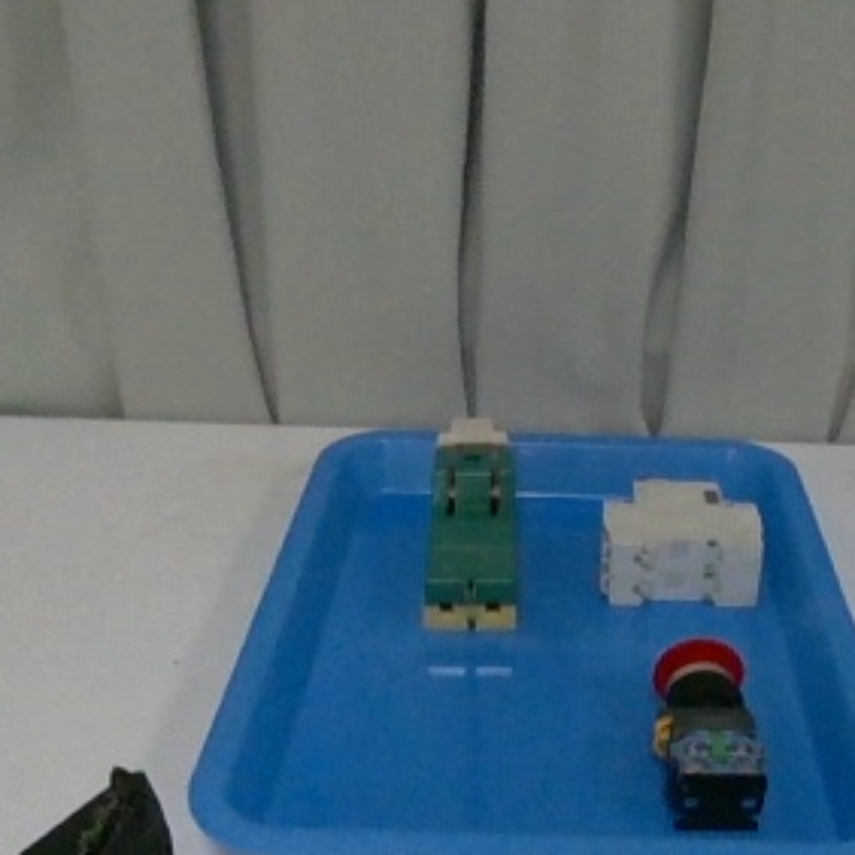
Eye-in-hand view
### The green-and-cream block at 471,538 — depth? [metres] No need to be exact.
0.59 metres.

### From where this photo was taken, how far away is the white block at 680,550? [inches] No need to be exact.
23 inches.

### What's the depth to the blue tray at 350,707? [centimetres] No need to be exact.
52 centimetres.

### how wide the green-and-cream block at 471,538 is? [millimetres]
42 millimetres.

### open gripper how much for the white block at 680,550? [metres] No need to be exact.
0.08 metres.

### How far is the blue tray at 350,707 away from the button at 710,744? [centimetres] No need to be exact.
16 centimetres.

